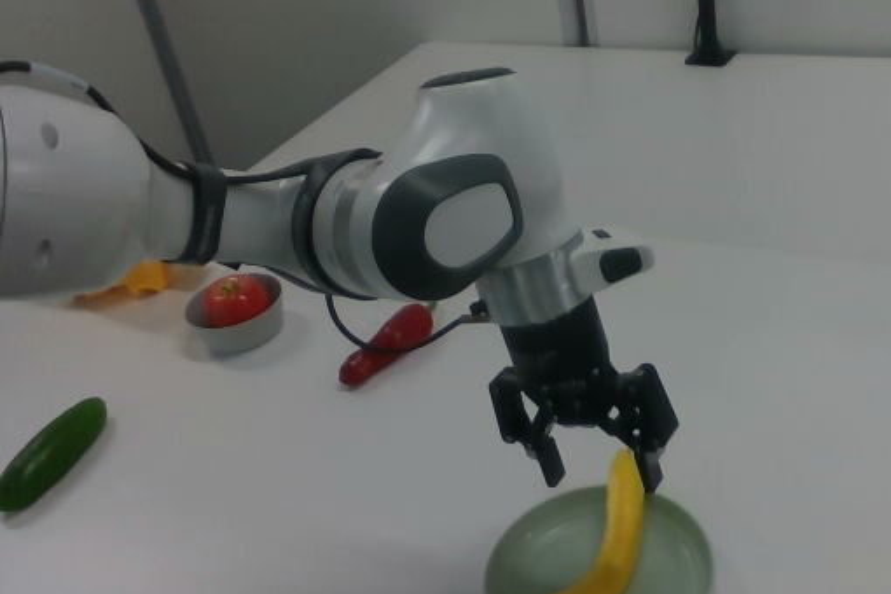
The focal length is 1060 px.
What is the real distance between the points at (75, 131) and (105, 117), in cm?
2.8
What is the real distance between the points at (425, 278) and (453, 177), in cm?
6.6
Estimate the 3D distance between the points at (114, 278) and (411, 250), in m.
0.175
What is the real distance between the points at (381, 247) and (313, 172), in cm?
11.0
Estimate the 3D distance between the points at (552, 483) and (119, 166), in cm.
46.0
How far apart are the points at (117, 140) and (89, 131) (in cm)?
1.6
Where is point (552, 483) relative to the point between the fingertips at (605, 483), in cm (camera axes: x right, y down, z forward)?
-4.2, 0.3, 1.5
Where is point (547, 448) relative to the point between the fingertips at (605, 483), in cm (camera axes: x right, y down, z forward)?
-4.6, -2.6, 1.2
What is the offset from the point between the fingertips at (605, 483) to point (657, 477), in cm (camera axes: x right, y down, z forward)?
3.8, -1.2, -3.9
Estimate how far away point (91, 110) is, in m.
0.537
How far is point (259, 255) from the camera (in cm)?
71.8
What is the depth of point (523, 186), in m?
0.716
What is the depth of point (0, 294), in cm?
51.0
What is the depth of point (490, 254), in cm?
68.9
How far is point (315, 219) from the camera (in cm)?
69.6
